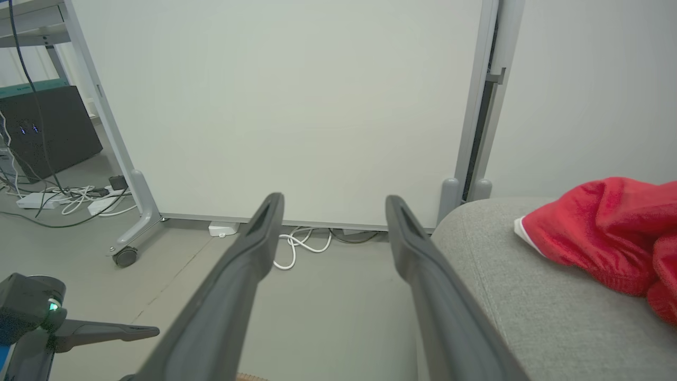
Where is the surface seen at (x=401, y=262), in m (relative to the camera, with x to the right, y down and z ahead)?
(0.022, 0.024, 0.085)

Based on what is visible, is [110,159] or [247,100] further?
[110,159]

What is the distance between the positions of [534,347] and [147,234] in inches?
43.39

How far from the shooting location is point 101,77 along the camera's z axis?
688 mm

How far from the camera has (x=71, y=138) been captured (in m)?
1.62

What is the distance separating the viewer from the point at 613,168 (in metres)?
0.57

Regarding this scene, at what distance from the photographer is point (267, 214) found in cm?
9.5

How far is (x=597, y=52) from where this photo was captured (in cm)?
47.3

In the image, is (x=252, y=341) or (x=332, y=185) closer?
(x=252, y=341)

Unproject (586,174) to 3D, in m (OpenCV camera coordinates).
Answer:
(0.601, -0.039, 0.593)

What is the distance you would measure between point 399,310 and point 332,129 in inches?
18.58

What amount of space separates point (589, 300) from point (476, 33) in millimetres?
511

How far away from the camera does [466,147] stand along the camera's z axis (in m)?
0.62

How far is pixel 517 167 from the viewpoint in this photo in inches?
24.36

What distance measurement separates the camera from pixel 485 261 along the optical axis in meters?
0.28

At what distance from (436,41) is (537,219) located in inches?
16.91

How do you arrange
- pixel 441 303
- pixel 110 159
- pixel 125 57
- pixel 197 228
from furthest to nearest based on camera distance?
1. pixel 110 159
2. pixel 197 228
3. pixel 125 57
4. pixel 441 303

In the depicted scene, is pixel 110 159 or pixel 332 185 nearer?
pixel 332 185

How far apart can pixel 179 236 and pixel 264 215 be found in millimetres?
974

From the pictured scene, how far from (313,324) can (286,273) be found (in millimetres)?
181

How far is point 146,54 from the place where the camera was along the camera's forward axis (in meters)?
0.64

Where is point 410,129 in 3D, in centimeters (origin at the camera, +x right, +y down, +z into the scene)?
(18.0, -14.6, 62.0)

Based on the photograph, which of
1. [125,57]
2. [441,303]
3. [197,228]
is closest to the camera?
[441,303]
